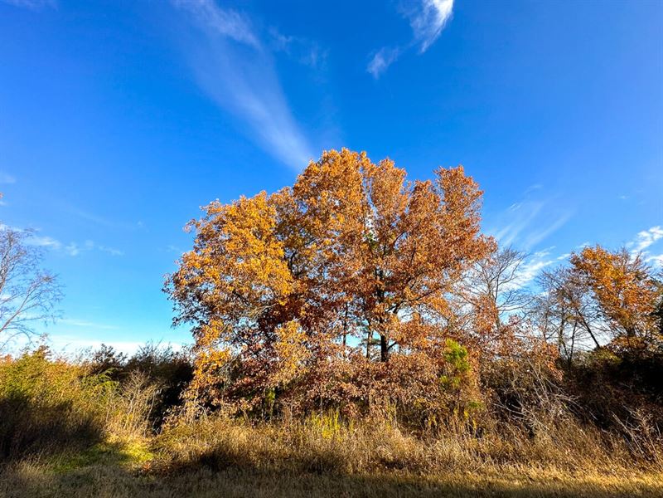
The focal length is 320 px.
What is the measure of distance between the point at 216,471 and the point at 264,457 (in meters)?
1.09

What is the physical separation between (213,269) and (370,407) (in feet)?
25.2

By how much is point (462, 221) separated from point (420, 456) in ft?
37.0

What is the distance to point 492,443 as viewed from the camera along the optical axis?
24.6 feet

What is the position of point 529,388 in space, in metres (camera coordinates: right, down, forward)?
(6.73, 4.76, 10.89)

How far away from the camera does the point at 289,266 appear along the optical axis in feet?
53.0

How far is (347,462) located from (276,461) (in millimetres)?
1738

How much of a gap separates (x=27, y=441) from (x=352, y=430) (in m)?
8.16

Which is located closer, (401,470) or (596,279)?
(401,470)

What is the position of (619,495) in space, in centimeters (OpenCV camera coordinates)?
(433, 370, 481)

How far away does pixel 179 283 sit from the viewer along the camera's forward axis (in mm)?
12773

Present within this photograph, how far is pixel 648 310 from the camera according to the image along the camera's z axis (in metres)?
19.6

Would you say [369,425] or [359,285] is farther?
[359,285]

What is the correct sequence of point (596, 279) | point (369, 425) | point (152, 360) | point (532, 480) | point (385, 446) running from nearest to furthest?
1. point (532, 480)
2. point (385, 446)
3. point (369, 425)
4. point (152, 360)
5. point (596, 279)

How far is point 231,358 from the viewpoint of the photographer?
514 inches

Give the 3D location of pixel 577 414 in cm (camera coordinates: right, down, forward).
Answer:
(758, 510, 986)

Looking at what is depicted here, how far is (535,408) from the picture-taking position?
8.91 metres

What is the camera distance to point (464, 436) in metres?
8.13

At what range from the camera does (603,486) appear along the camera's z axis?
5184 mm

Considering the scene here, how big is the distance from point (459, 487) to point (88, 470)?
7.89m

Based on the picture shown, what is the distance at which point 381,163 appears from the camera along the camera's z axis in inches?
655

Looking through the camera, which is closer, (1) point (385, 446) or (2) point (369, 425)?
(1) point (385, 446)

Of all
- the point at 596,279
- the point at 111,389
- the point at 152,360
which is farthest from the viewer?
the point at 596,279
